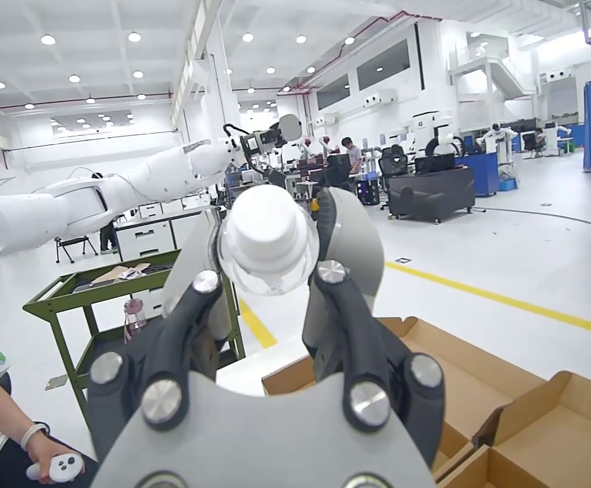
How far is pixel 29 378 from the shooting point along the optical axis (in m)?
1.747

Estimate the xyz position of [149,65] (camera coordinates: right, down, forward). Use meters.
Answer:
(-3.076, -3.714, 5.139)

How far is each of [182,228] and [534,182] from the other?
533.0 centimetres

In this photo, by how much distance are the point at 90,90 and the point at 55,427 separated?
23.081 feet

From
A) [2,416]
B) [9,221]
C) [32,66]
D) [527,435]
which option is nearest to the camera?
[9,221]

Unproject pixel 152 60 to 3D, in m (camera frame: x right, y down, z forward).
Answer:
(-2.918, -3.701, 4.962)

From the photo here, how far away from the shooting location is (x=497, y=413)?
1.376 ft

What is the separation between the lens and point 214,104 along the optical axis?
14.337ft

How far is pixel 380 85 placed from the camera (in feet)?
19.830

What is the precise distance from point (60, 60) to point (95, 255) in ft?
12.091

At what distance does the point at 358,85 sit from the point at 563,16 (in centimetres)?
404.1

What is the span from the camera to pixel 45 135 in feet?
18.154

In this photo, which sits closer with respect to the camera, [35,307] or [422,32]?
[35,307]

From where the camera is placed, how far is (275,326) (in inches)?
80.00

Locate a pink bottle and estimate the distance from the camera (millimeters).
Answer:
(135,316), 1227 millimeters

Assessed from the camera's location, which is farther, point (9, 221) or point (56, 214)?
point (56, 214)

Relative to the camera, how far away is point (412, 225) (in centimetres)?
365.9

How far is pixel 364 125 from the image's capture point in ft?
20.600
